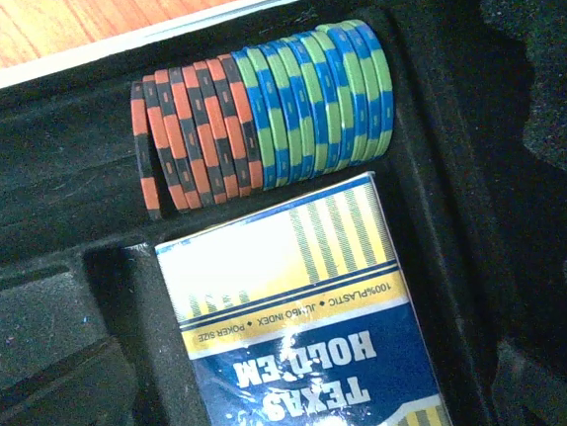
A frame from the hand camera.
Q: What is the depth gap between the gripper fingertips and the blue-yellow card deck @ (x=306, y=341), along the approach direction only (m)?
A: 0.006 metres.
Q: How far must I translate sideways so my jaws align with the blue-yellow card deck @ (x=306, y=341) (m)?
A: Left by 0.001 metres.
